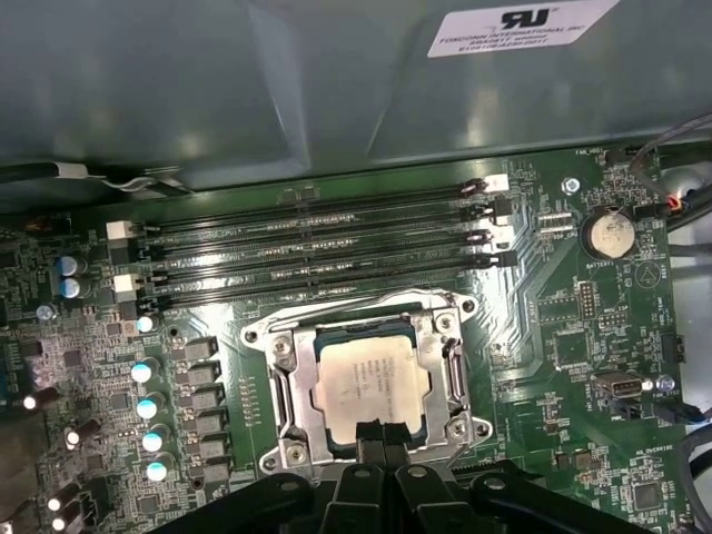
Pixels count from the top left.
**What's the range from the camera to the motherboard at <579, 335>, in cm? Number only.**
19.9

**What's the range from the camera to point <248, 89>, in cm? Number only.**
9.8

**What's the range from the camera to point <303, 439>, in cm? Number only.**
18.7

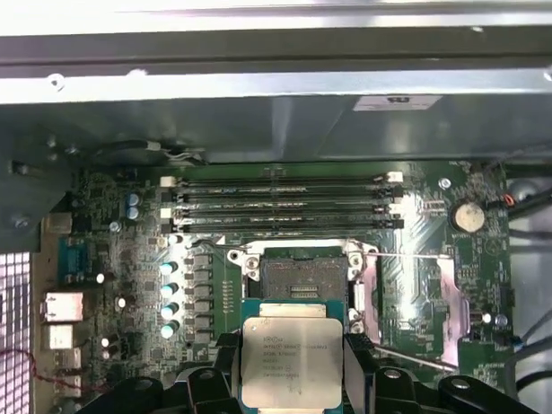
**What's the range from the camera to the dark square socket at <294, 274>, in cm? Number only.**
24.1

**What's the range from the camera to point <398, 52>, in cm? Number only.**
9.8

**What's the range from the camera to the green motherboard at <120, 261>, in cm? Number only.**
24.3

